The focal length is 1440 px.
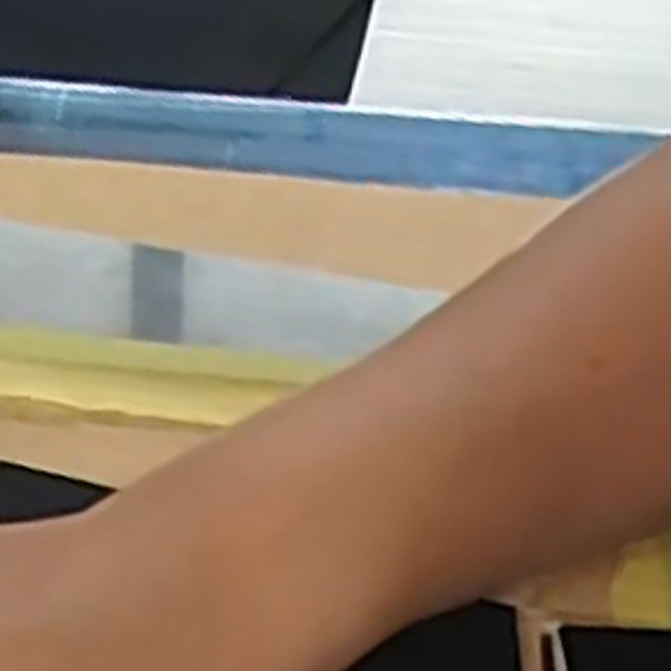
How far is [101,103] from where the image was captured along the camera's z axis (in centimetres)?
42.2

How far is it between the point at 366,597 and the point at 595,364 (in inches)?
2.58

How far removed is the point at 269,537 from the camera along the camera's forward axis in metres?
0.241

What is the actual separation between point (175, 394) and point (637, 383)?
119 mm

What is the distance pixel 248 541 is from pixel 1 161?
19.9 centimetres

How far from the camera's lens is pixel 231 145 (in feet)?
1.354

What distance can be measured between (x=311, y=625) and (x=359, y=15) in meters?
0.316

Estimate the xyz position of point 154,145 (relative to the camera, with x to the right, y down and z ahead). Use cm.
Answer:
(-5.2, -5.5, 41.2)

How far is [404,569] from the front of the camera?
251 mm

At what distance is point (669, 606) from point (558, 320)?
0.080 meters

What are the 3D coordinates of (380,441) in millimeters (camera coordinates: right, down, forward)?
(8, 19, 258)

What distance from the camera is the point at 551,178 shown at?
41.8cm

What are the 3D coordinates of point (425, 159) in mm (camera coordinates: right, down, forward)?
(25, -50, 420)

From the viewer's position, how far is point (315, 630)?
0.795ft

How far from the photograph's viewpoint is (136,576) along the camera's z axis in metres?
0.232

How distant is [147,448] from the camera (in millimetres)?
342

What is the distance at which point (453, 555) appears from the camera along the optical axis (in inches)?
10.19
